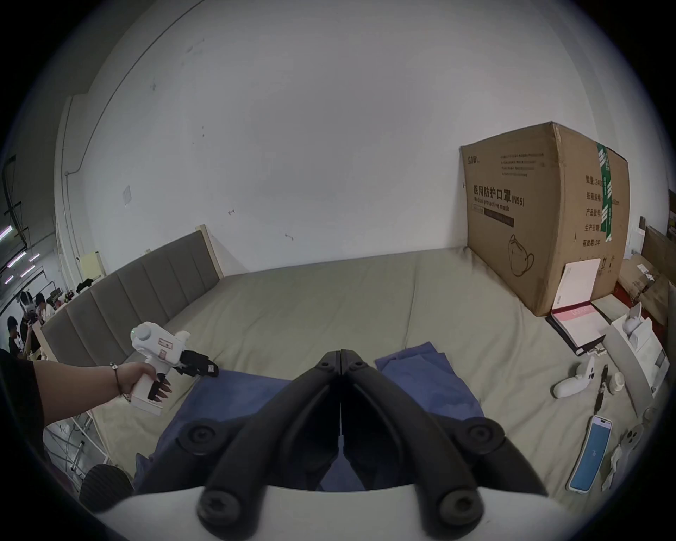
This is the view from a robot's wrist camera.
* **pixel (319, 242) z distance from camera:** 40.6 in
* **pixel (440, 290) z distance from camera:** 23.3 in
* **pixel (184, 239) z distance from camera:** 37.0 in
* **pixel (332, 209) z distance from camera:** 37.3 in
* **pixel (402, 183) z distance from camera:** 33.1 in
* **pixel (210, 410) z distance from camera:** 12.3 in
